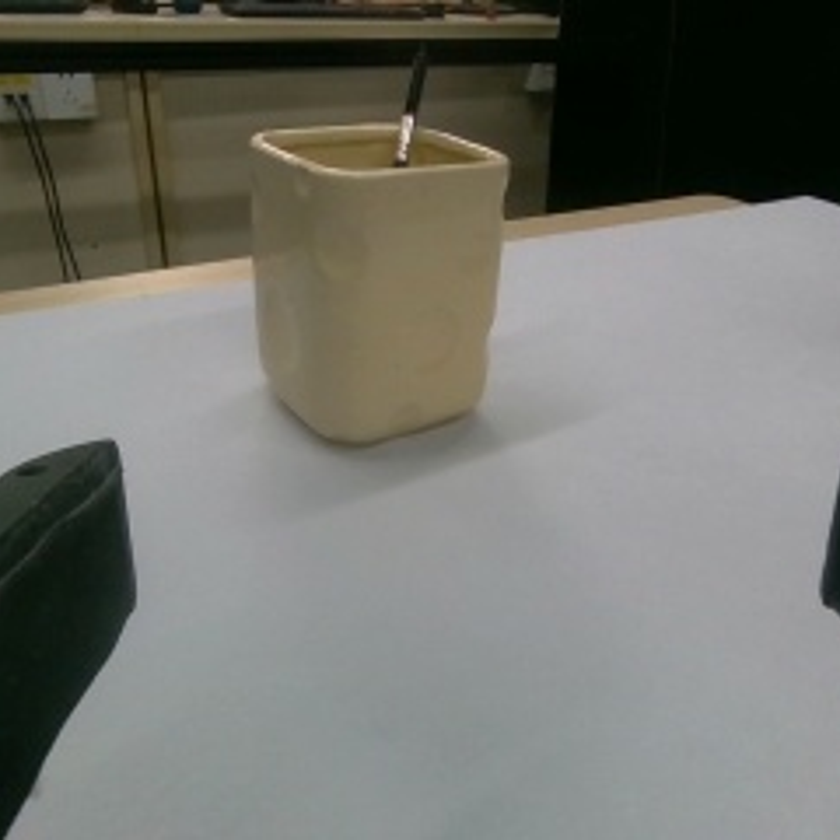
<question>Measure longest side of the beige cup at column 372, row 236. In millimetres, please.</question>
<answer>~134 millimetres</answer>
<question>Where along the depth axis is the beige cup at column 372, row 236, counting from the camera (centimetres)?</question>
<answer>~25.6 centimetres</answer>
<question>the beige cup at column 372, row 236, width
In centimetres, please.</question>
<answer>~9.4 centimetres</answer>
